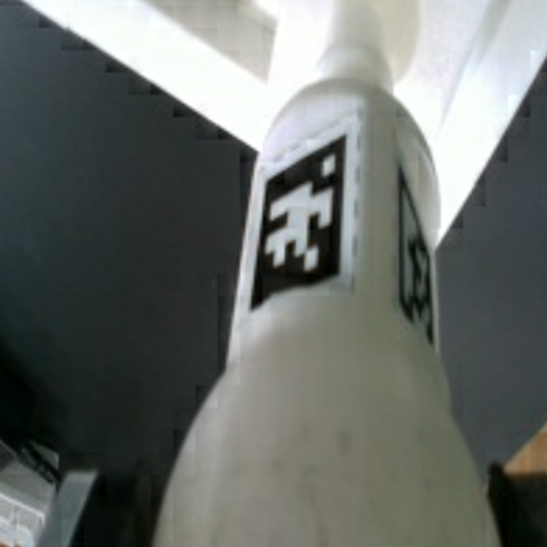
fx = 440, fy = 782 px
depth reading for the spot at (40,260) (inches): 11.5
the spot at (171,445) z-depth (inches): 14.8
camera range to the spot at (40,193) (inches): 10.4
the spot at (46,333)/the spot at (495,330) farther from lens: spot at (46,333)
